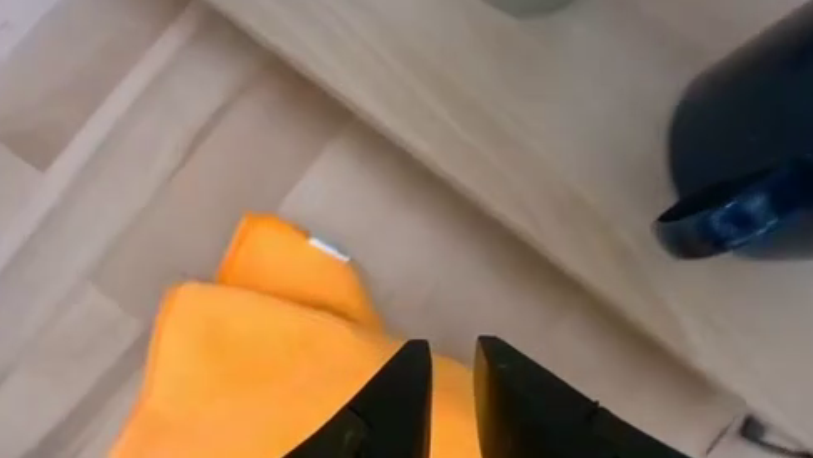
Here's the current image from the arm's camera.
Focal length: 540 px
How far are the fingers' ends from the mug @ [803, 117]? Answer in a sentence.
=> Measured at the fingertips, my distance to the mug @ [803, 117] is 13.2 cm.
